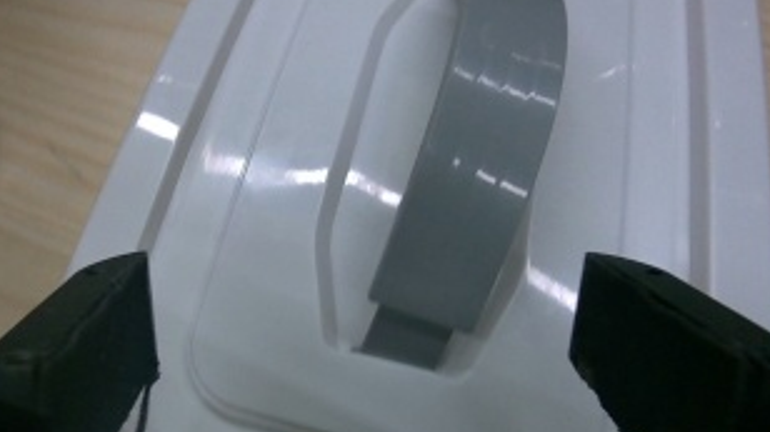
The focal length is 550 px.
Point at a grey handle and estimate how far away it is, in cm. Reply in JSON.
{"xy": [481, 171], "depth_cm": 11.2}
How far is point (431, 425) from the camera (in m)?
0.122
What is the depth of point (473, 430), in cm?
12.2
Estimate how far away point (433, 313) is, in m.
0.120
